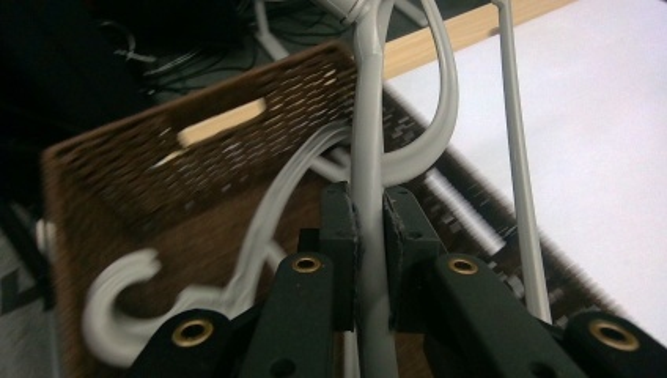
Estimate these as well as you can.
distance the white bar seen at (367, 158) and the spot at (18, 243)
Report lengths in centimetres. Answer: roughly 128.3 centimetres
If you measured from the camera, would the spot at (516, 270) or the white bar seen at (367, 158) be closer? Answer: the white bar seen at (367, 158)
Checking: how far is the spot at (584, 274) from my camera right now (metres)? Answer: 0.313 metres.
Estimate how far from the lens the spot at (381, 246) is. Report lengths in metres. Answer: About 0.090 metres.
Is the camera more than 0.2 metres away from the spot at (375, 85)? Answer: no
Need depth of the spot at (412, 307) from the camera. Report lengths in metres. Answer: I'd estimate 0.079 metres.
